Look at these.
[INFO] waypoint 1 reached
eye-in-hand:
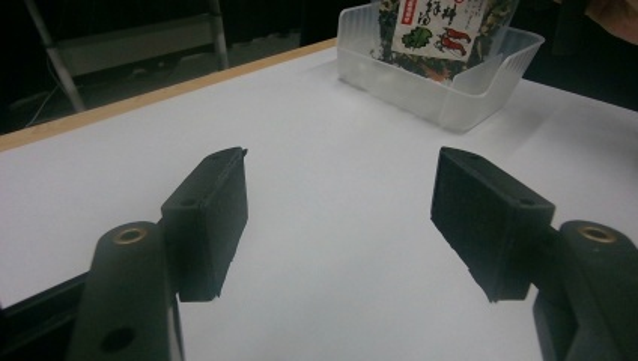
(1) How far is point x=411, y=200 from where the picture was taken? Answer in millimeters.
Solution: 301 mm
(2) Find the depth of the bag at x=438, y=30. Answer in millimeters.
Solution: 395 mm
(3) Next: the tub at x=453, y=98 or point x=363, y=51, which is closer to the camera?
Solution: the tub at x=453, y=98
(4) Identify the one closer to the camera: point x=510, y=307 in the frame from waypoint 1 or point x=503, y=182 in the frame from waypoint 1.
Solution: point x=503, y=182 in the frame from waypoint 1
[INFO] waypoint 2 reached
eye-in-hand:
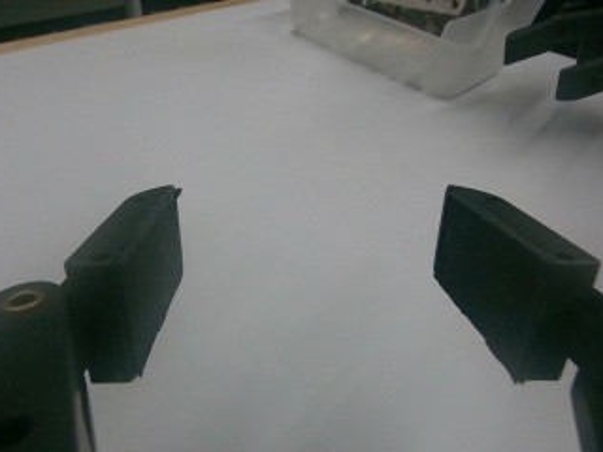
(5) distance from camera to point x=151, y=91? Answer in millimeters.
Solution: 336 mm
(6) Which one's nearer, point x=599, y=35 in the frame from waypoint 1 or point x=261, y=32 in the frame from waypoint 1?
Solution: point x=599, y=35 in the frame from waypoint 1
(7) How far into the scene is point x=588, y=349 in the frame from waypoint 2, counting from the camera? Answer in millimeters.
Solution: 70 mm
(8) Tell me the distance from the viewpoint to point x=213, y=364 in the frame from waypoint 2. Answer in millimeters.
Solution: 171 mm
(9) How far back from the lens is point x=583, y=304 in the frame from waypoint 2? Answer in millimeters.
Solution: 74 mm
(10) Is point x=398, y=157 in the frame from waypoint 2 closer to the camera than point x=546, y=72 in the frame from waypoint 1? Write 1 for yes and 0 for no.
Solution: 1
